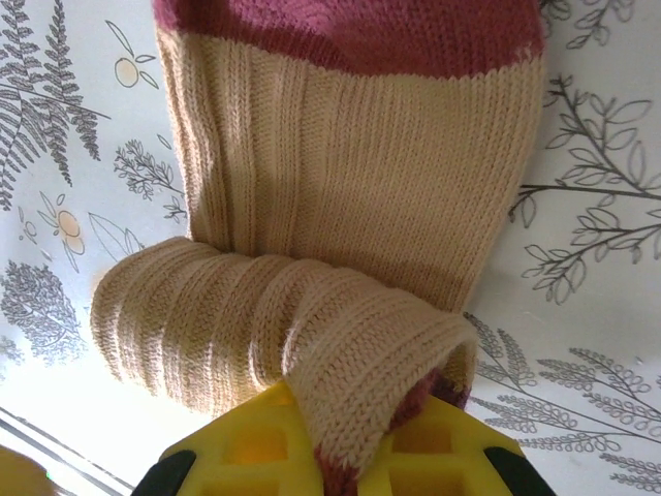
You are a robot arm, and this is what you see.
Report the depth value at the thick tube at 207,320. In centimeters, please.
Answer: 8.6
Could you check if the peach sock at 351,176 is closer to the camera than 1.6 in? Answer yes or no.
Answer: no
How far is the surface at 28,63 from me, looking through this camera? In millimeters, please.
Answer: 128
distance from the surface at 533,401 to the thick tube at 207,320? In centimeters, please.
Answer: 8.4
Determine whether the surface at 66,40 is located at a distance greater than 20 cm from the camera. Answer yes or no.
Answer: no
